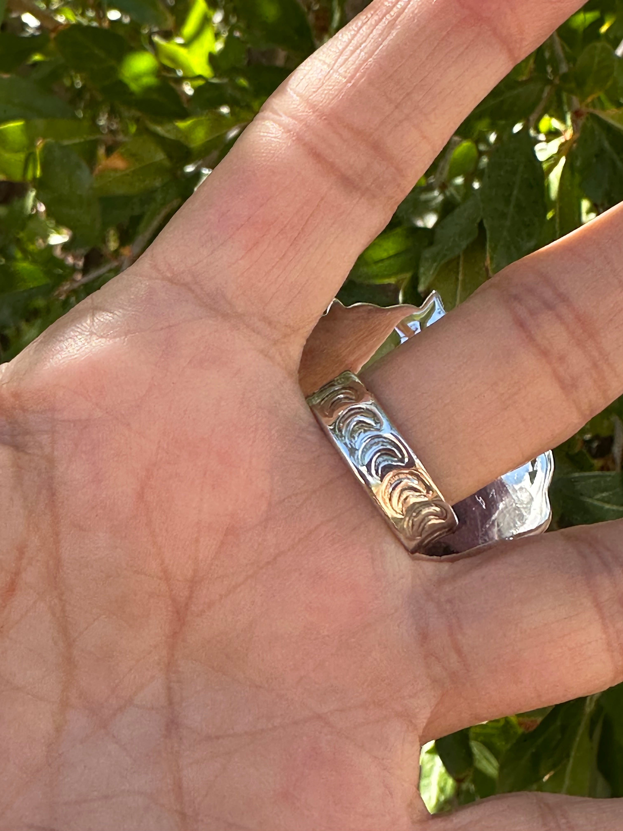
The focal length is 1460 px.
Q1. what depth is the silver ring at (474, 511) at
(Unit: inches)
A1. 6.8 inches

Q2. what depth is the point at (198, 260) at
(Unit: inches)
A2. 6.4 inches

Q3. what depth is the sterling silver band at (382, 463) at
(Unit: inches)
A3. 6.4 inches

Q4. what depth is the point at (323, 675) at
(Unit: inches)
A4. 6.3 inches

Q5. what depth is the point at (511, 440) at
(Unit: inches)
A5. 6.6 inches

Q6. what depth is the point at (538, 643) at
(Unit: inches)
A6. 6.2 inches

